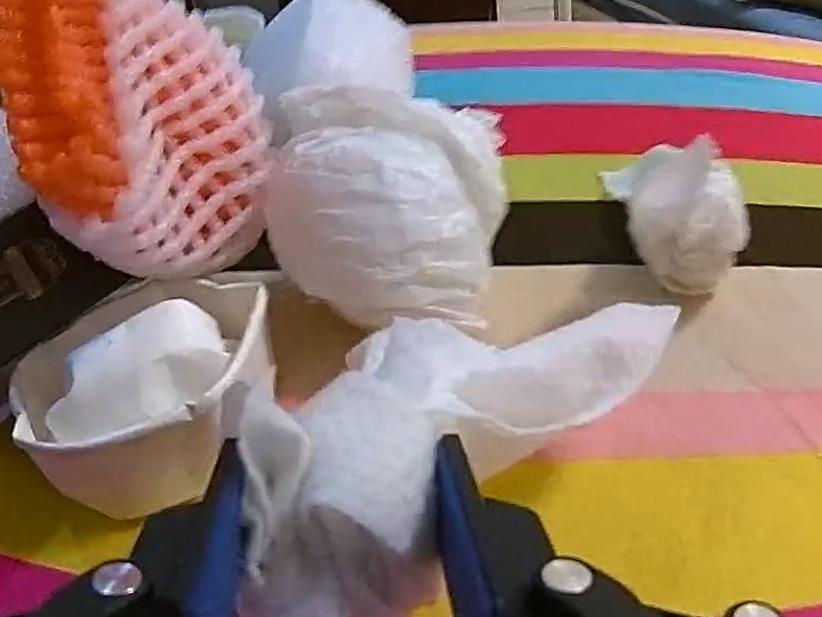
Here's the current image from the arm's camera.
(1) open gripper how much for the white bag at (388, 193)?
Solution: 69 millimeters
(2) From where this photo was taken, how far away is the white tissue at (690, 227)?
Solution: 175 millimeters
